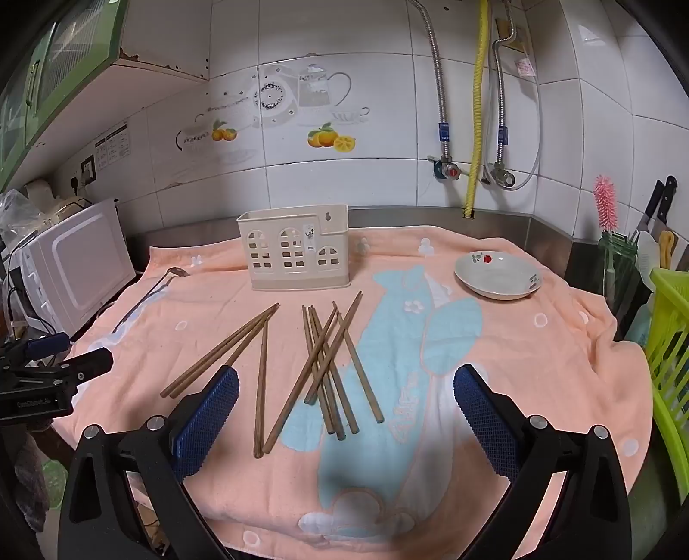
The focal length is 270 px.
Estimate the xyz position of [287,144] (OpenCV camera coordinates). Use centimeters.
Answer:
(-12.0, -31.9, 49.8)

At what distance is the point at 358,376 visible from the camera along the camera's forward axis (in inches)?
12.11

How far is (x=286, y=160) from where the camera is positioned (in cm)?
51.6

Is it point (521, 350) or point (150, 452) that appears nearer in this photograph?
point (150, 452)

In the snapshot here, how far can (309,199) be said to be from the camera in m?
0.562

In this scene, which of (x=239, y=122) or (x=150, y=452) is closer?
(x=150, y=452)

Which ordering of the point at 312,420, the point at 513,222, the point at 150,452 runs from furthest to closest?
the point at 513,222, the point at 312,420, the point at 150,452

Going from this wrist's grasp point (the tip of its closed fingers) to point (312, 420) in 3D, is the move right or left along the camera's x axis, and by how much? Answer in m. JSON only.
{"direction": "left", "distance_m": 0.034}

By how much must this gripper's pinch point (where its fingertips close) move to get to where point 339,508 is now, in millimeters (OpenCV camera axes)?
(-4, 148, 43)

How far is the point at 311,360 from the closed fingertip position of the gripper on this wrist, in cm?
21.0

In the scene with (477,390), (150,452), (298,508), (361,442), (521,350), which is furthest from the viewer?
(521,350)

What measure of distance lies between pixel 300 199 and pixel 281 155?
0.110 metres

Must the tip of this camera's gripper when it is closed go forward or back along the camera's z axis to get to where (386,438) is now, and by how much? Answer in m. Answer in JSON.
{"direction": "forward", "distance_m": 0.103}

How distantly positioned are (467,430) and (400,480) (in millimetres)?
88

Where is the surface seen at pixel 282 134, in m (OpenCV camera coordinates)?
(-0.131, -0.340, 0.484)

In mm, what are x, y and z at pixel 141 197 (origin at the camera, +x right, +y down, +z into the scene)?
(-563, -267, 546)

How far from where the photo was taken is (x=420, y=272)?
53.1cm

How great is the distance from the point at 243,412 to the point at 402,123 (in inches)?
22.84

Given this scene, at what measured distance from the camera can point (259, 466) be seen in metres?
0.207

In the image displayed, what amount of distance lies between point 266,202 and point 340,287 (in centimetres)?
27.1

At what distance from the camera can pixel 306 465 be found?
0.689ft

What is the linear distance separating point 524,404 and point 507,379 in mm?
43

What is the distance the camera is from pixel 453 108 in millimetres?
430

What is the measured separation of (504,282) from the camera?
0.460 meters

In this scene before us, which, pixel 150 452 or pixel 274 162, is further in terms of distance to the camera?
pixel 274 162

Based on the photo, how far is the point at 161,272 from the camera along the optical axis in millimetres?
588

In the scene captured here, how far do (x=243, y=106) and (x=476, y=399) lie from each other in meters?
0.637
